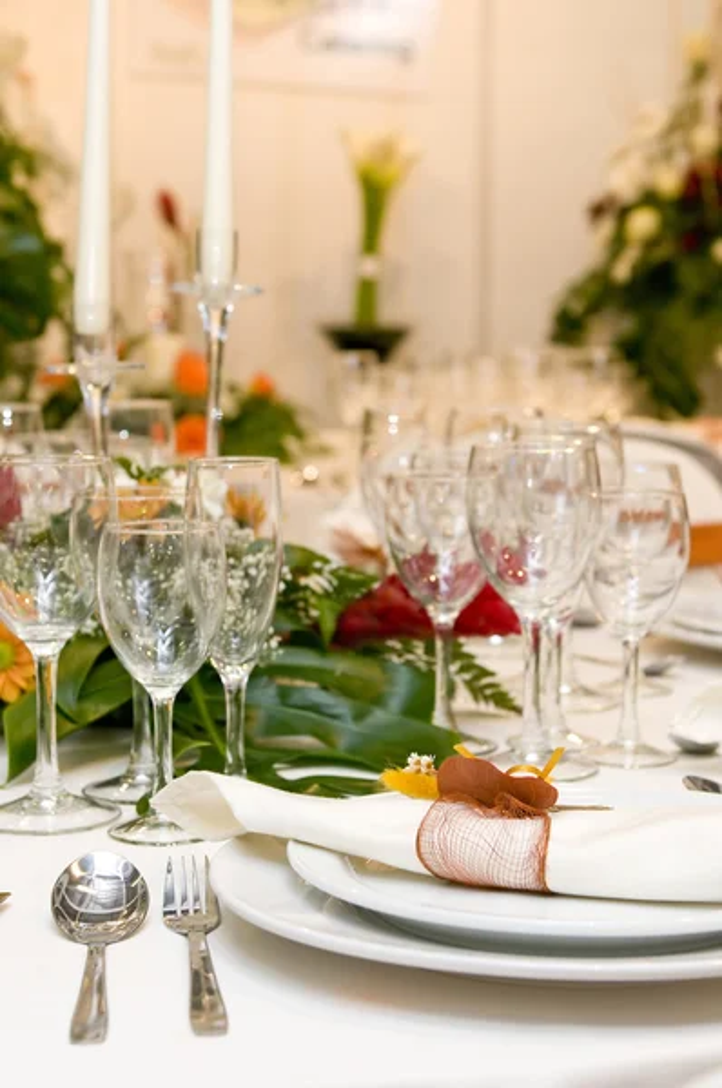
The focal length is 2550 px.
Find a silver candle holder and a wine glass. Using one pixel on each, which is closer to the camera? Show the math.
Silver candle holder: at (214, 323), depth: about 166.8 cm
Wine glass: at (534, 548), depth: about 140.3 cm
Depths: 140.3 < 166.8
Closer: wine glass
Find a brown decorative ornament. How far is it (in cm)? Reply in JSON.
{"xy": [492, 786], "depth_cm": 113.2}
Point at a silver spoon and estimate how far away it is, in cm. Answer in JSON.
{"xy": [97, 925], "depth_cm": 113.3}
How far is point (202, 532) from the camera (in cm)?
124.3
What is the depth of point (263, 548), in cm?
130.8
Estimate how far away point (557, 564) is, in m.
1.405
